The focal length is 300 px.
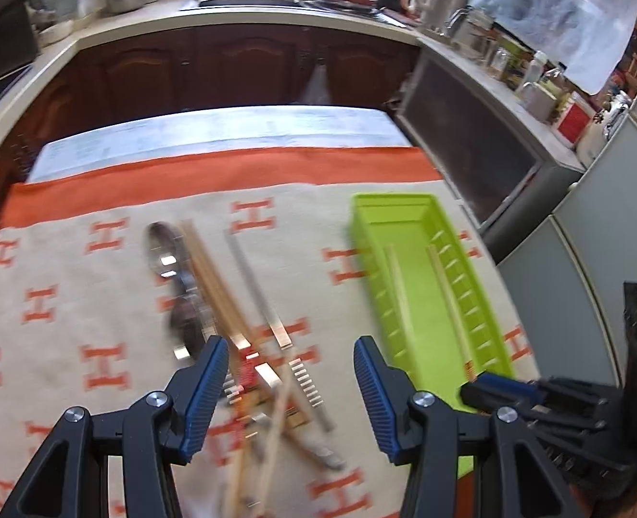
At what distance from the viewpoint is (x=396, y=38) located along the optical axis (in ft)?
2.461

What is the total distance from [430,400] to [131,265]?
0.948ft

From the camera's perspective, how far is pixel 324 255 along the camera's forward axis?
1.025 feet

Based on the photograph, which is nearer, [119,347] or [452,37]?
[119,347]

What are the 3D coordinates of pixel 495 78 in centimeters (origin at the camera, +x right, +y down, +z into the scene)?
(59.5, -58.5, 70.9)

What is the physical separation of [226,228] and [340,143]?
24.1 cm

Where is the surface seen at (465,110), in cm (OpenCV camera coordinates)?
(43.1, -42.4, 69.9)

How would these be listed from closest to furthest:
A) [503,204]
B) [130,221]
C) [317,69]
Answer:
[130,221], [503,204], [317,69]

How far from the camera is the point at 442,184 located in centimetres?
42.6

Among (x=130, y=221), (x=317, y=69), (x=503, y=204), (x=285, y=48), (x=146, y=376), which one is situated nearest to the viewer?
(x=146, y=376)

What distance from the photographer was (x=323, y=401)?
0.762 feet

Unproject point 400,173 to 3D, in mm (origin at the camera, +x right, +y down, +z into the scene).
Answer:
(124, -128, 422)

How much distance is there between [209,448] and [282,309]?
14.2 centimetres

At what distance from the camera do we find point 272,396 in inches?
8.71

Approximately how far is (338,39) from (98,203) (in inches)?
32.57

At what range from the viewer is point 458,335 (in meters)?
0.291

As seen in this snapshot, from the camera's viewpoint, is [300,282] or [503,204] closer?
[300,282]

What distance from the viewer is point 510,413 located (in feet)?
0.217

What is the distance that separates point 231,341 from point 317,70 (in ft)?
2.905

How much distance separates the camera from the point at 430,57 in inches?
29.69

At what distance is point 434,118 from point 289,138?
2.102 ft

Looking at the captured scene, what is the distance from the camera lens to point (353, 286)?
300mm

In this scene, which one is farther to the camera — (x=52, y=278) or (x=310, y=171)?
(x=310, y=171)
